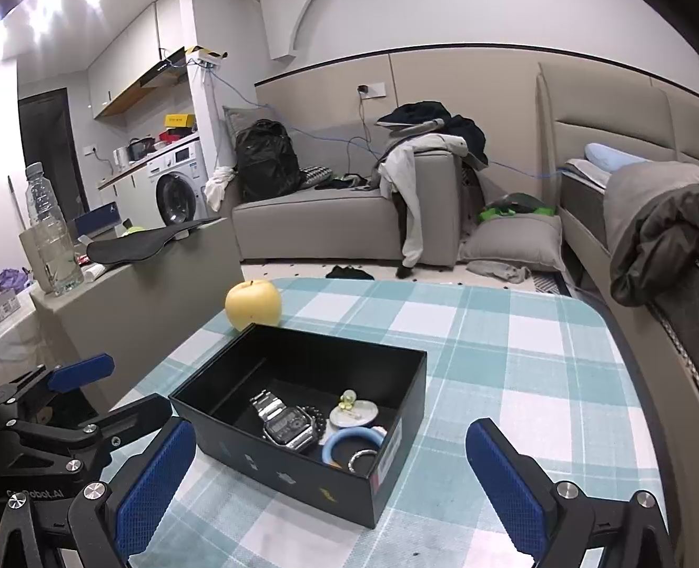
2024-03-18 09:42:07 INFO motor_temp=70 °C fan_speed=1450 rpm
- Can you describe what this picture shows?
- A robot's grippers reach over a checked tablecloth holding an open box of small accessories and a yellow fruit, with a sofa, a bed and a kitchen area in the background.
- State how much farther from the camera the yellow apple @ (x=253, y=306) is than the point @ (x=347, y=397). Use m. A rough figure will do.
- 0.11 meters
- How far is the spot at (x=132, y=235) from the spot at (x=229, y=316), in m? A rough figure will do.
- 0.30 meters
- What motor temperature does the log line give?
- 70 °C
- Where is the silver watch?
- The silver watch is in the open black box.
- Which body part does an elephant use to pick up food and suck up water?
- An elephant uses its trunk.
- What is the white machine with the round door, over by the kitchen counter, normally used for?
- Washing clothes
